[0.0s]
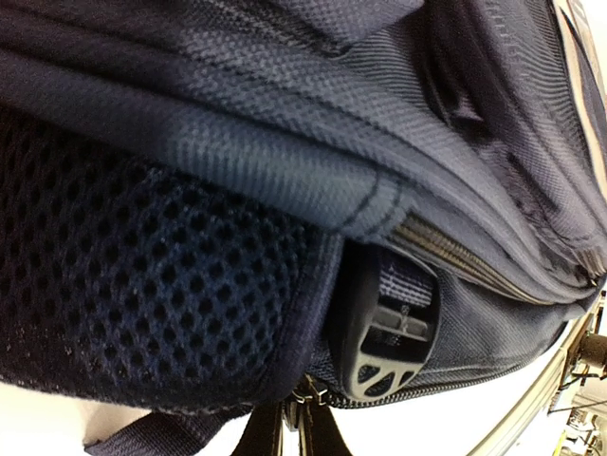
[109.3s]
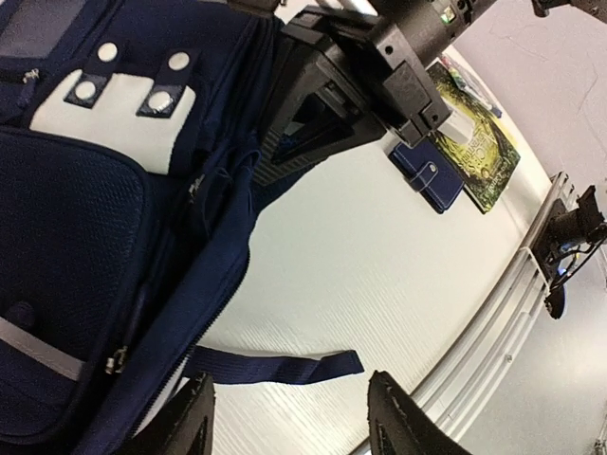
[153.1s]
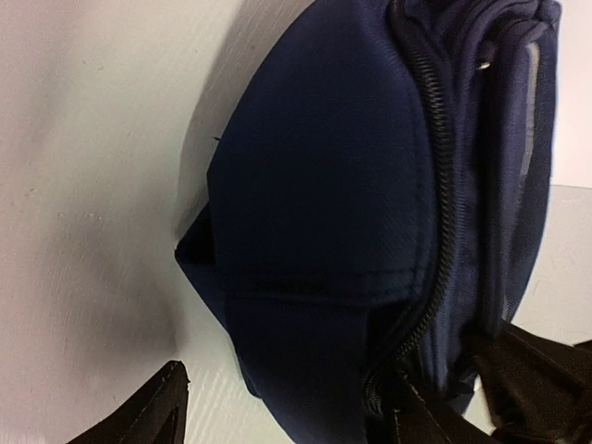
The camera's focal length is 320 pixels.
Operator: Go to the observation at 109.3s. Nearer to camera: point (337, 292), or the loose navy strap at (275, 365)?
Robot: I'd say the loose navy strap at (275, 365).
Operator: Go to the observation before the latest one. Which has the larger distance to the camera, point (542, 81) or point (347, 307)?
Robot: Point (542, 81) is deeper.
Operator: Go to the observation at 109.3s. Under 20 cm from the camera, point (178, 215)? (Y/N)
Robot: Y
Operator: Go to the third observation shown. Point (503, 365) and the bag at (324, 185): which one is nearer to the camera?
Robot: That would be the bag at (324, 185).
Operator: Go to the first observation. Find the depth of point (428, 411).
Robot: Maybe 20.3 cm.
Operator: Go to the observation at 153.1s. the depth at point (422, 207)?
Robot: Point (422, 207) sits about 7.0 cm away.
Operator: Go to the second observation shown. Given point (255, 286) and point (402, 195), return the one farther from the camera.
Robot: Point (402, 195) is the farther one.
